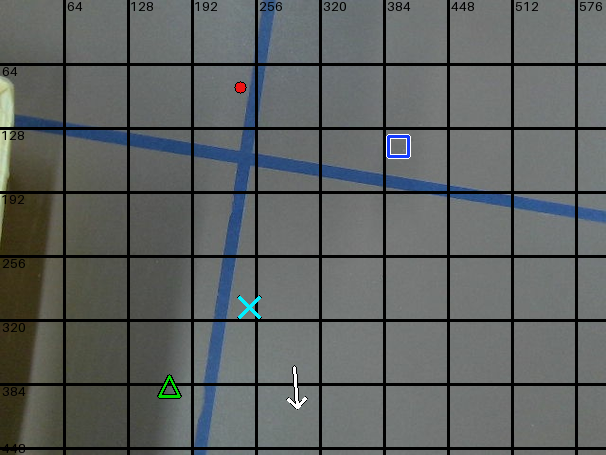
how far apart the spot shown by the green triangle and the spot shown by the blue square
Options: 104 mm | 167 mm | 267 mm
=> 267 mm
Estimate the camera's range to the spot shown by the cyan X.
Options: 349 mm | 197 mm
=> 349 mm
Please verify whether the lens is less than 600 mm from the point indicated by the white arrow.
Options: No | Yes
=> Yes
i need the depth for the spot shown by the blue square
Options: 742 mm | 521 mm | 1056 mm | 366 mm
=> 366 mm
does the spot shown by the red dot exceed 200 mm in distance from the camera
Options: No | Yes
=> Yes
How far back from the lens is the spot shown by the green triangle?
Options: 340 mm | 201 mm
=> 340 mm
